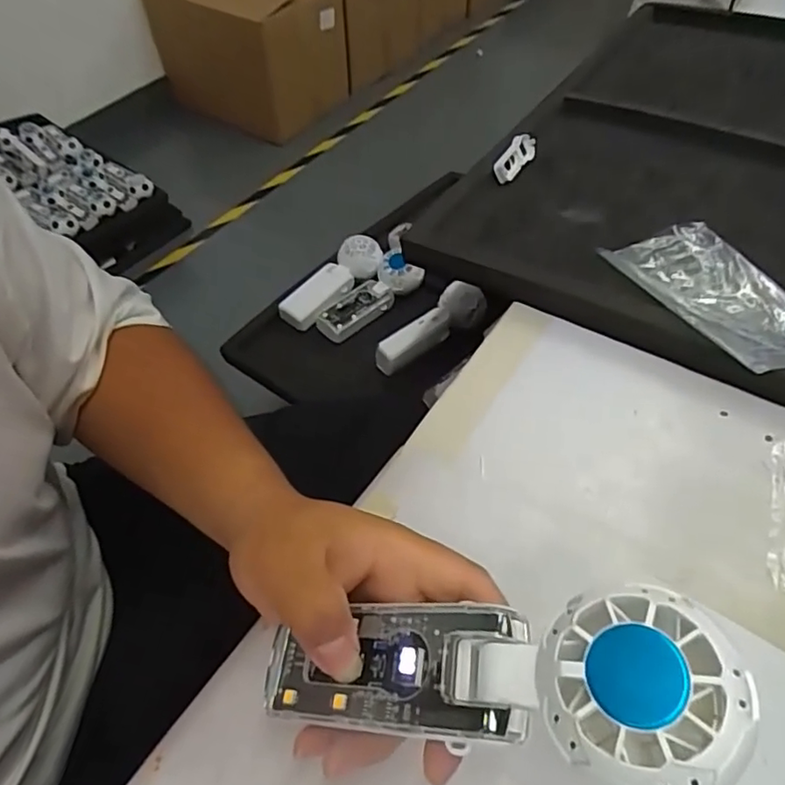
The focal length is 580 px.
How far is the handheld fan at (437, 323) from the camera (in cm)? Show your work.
Edges: (382, 371), (481, 290)
Physical span ≈ 16.3 cm
Span in the image = √((481 - 382)² + (371 - 290)²) = 128 px
Distance from the camera = focal length × physical span / span in the image = 580 × 16.3 / 128 = 73.9 cm
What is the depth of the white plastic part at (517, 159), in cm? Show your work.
Edges: (533, 137), (498, 183)
Physical span ≈ 5.2 cm
Span in the image = √((533 - 498)² + (183 - 137)²) = 58 px
Distance from the camera = focal length × physical span / span in the image = 580 × 5.2 / 58 = 52.0 cm
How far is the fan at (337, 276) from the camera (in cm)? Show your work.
Edges: (290, 325), (377, 242)
Physical span ≈ 16.2 cm
Span in the image = √((377 - 290)² + (325 - 242)²) = 120 px
Distance from the camera = focal length × physical span / span in the image = 580 × 16.2 / 120 = 78.3 cm
